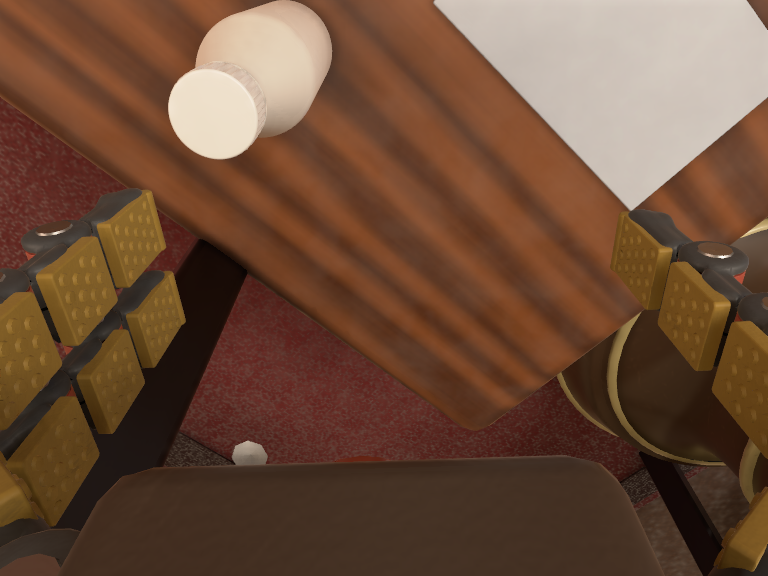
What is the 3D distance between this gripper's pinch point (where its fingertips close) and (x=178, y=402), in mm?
214

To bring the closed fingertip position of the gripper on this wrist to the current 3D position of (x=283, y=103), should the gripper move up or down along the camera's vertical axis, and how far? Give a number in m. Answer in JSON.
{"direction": "up", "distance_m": 0.072}

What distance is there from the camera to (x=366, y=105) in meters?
0.40

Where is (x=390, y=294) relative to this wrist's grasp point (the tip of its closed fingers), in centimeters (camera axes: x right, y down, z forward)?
(0.4, 1.8, 31.4)

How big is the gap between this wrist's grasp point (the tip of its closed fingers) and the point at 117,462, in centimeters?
19.5

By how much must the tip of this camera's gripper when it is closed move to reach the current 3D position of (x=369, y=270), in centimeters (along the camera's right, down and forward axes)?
(-1.4, -0.3, 30.3)

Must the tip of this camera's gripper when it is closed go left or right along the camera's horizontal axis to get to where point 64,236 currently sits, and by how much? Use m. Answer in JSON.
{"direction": "left", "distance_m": 0.075}

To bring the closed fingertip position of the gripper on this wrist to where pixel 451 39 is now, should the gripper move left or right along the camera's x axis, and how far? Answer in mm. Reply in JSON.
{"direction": "right", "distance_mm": 44}

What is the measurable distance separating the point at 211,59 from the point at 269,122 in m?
0.04

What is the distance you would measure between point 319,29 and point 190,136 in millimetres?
166

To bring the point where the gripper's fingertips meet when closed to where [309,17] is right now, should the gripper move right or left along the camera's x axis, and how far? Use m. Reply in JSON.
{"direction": "left", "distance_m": 0.047}

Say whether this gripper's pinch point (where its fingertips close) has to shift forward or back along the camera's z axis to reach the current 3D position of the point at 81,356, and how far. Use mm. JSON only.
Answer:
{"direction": "back", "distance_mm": 36}

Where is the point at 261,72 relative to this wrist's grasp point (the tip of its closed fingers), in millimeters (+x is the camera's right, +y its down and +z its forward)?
(-54, -80, 71)

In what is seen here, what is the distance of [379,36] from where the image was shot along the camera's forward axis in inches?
15.02

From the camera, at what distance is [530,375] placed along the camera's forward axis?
0.53 m

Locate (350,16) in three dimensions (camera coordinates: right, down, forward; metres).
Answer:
(-0.022, -0.182, 0.375)

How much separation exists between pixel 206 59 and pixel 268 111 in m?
0.04

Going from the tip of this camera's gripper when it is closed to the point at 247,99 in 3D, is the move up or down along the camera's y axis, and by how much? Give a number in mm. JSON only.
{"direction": "up", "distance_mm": 58}

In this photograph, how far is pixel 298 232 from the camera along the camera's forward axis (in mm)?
454

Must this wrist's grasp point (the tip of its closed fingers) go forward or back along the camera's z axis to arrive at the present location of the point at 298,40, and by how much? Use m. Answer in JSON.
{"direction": "forward", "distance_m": 0.104}
